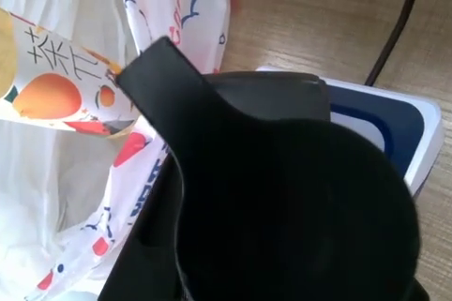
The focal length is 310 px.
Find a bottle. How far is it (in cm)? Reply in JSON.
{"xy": [7, 71], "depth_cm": 18.5}
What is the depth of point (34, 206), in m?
0.32
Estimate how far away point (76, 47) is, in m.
0.23
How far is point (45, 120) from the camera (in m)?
0.22
